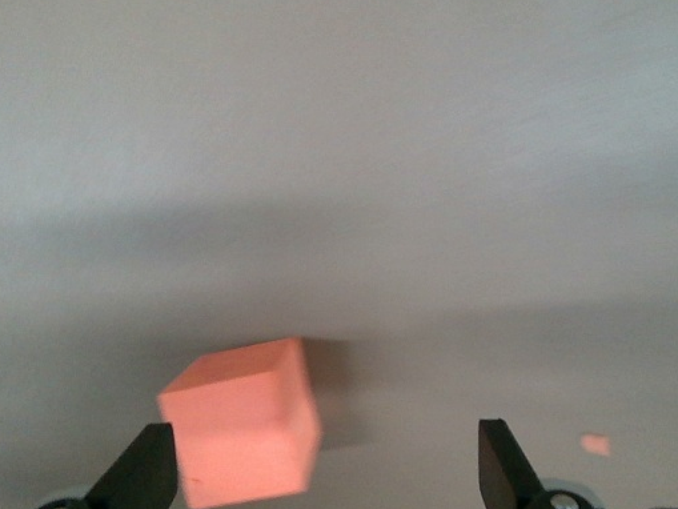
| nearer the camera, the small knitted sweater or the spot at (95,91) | Not in the image. |
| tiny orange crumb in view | Y. |
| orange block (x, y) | (243,423) |
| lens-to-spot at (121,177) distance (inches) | 12 |
